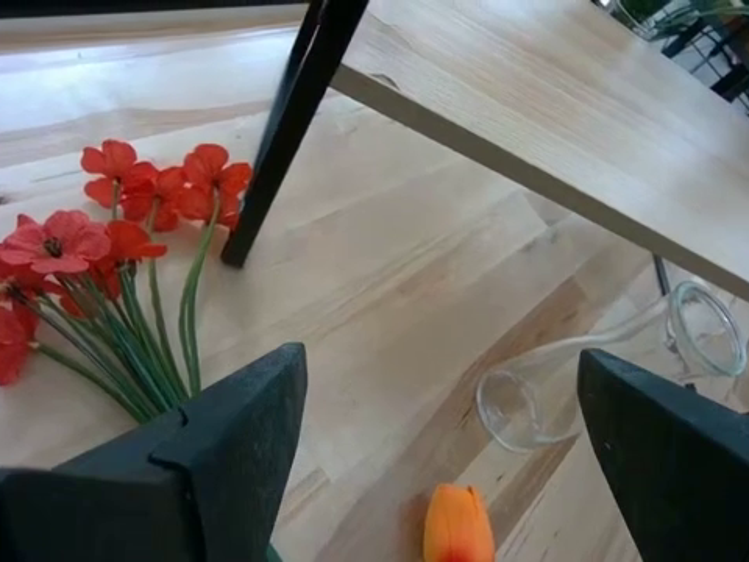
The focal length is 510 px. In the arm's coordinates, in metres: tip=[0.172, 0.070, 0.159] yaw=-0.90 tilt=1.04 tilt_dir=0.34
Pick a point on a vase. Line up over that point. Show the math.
Vase: pixel (676, 337)
Spot straight below the gripper: (246, 510)
Error right in the picture: about 0.157 m
Error up in the picture: about 0.069 m
Picture right, in the arm's axes = (cos(yaw), sin(yaw)) = (cos(-0.90), sin(-0.90)) = (0.622, -0.783)
Picture up, in the arm's axes = (-sin(yaw), cos(yaw)) = (0.783, 0.622)
Move = error right * picture right + error up * picture up = 0.157 * (0.622, -0.783) + 0.069 * (0.783, 0.622) = (0.152, -0.080) m
Goal = tip + move = (0.172, 0.070) + (0.152, -0.080) = (0.324, -0.010) m
Length of the move = sqrt(0.152^2 + (-0.080)^2) = 0.172 m
Lined up already (within 0.02 m)? 0.172 >= 0.02, so no
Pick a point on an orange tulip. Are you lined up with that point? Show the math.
Orange tulip: pixel (457, 528)
Spot straight below the gripper: (246, 510)
Error right in the picture: about 0.097 m
Error up in the picture: about -0.004 m
Picture right, in the arm's axes = (cos(yaw), sin(yaw)) = (cos(-0.90), sin(-0.90)) = (0.622, -0.783)
Picture up, in the arm's axes = (-sin(yaw), cos(yaw)) = (0.783, 0.622)
Move = error right * picture right + error up * picture up = 0.097 * (0.622, -0.783) + (-0.004) * (0.783, 0.622) = (0.057, -0.078) m
Goal = tip + move = (0.172, 0.070) + (0.057, -0.078) = (0.229, -0.008) m
Length of the move = sqrt(0.057^2 + (-0.078)^2) = 0.097 m
Lined up (within 0.02 m)? 0.097 >= 0.02, so no
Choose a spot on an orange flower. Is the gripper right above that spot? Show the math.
Orange flower: pixel (216, 178)
Spot straight below the gripper: (246, 510)
Error right in the picture: about -0.054 m
Error up in the picture: about 0.157 m
Picture right, in the arm's axes = (cos(yaw), sin(yaw)) = (cos(-0.90), sin(-0.90)) = (0.622, -0.783)
Picture up, in the arm's axes = (-sin(yaw), cos(yaw)) = (0.783, 0.622)
Move = error right * picture right + error up * picture up = -0.054 * (0.622, -0.783) + 0.157 * (0.783, 0.622) = (0.089, 0.140) m
Goal = tip + move = (0.172, 0.070) + (0.089, 0.140) = (0.261, 0.210) m
Length of the move = sqrt(0.089^2 + 0.140^2) = 0.166 m
Lined up (within 0.02 m)? 0.166 >= 0.02, so no
